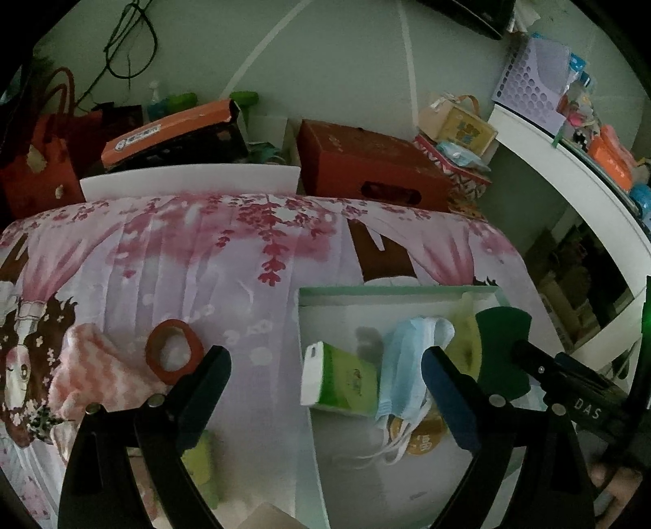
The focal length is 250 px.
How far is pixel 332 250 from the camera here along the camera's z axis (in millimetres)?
316

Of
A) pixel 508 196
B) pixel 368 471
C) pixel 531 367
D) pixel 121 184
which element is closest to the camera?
pixel 531 367

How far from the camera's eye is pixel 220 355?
0.099m

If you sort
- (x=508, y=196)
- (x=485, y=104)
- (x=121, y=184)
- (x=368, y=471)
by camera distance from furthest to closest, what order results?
(x=508, y=196), (x=485, y=104), (x=121, y=184), (x=368, y=471)

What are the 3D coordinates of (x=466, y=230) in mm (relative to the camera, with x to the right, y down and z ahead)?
(283, -99, 433)

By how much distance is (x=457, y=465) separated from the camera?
16.8 centimetres

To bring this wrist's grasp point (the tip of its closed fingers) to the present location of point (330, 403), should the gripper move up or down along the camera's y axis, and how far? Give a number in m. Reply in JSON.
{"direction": "down", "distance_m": 0.048}

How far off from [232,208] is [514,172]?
114.5 centimetres

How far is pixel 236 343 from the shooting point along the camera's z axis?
0.212 meters

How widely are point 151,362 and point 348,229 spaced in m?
0.293

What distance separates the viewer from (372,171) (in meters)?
0.451

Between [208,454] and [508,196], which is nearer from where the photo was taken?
[208,454]

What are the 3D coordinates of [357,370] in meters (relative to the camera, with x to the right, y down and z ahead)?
(0.025, 0.070, 0.185)

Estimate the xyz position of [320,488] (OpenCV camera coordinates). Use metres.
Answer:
(-0.002, 0.140, 0.126)

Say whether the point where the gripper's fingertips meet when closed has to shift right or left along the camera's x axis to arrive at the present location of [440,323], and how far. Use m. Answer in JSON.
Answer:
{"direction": "right", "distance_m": 0.092}

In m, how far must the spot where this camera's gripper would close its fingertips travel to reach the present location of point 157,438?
0.095

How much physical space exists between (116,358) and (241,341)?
0.117m

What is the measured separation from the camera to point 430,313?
11.03 inches

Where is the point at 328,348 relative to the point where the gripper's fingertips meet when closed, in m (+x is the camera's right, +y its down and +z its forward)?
(0.004, 0.015, 0.047)

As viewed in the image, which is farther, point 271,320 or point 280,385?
point 271,320

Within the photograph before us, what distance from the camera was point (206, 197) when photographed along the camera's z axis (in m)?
0.333

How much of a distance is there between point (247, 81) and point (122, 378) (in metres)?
0.643

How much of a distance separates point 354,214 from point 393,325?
19.4cm

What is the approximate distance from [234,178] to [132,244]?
184mm

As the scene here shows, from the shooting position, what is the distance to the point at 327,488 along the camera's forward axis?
0.146 metres

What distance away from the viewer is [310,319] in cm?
24.3
